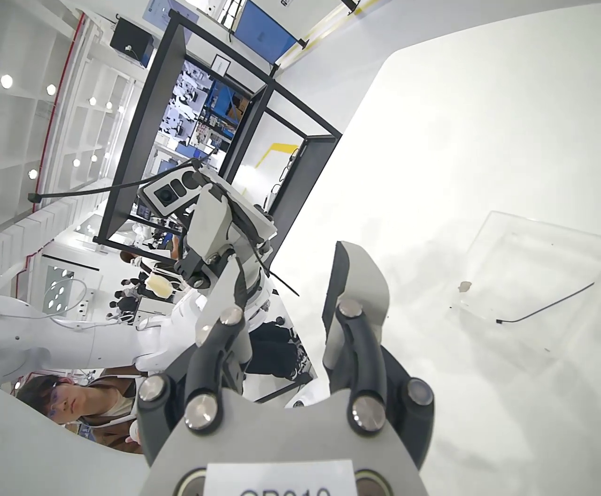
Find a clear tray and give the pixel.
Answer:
(516,244)

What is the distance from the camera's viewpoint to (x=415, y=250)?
0.977ft

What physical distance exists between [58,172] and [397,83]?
5.770m

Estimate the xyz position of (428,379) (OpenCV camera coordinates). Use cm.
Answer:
(14.5, 13.8, 23.6)

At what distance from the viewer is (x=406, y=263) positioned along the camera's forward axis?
0.303 metres

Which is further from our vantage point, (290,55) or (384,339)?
(290,55)

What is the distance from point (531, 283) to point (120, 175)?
996 millimetres

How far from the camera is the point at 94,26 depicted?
337.9 centimetres

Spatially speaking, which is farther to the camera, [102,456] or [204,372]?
[102,456]

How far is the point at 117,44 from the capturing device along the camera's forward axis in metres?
2.892

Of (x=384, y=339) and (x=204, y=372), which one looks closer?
(x=204, y=372)

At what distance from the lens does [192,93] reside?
4.211m

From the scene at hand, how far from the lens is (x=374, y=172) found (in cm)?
41.1

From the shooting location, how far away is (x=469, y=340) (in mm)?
217

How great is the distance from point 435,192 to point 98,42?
20.714ft

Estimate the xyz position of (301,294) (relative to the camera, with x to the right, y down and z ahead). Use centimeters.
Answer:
(1.5, 9.6, 47.7)

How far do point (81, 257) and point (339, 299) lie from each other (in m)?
5.604

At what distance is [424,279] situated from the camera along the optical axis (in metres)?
0.275
